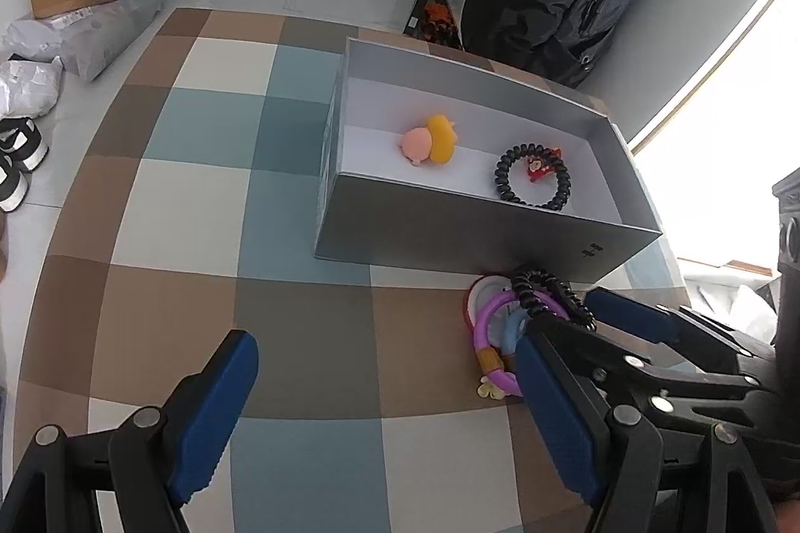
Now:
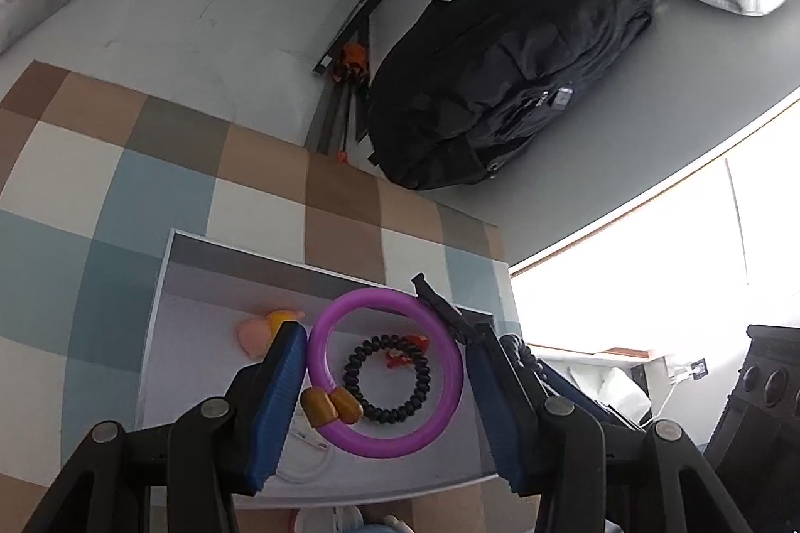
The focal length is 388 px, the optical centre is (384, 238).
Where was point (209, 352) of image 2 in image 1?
[379, 160]
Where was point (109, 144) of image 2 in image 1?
[264, 43]
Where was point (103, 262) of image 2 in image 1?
[279, 108]
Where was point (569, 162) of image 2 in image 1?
[650, 43]
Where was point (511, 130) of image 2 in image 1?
[591, 24]
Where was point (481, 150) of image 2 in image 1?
[571, 47]
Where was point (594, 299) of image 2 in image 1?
[709, 188]
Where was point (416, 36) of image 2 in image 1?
out of view
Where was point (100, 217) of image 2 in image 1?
[269, 83]
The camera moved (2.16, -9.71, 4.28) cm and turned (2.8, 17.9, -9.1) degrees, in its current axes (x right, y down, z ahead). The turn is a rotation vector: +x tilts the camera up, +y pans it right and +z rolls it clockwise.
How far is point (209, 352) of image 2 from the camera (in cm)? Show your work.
In image 1: (379, 160)
Lens distortion: too large to triangulate
Depth: about 17.3 cm
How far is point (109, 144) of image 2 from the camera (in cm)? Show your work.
In image 1: (264, 43)
Lens distortion: too large to triangulate
Depth: about 18.2 cm
